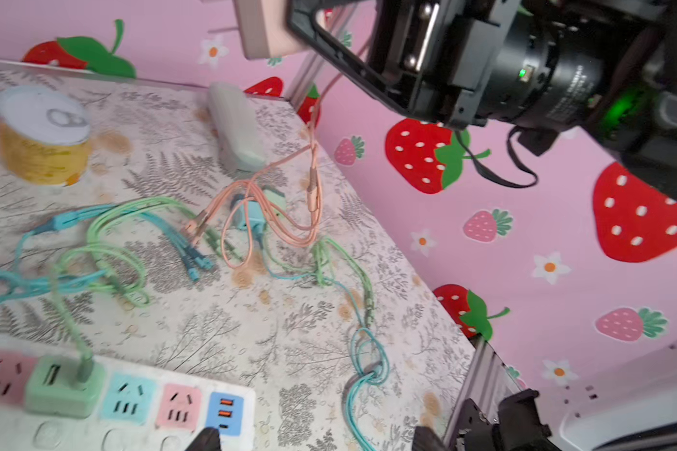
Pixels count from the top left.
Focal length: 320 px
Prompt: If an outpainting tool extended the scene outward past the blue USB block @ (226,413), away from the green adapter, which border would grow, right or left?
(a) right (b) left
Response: (a)

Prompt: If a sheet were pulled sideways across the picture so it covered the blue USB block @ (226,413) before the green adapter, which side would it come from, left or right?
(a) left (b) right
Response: (b)

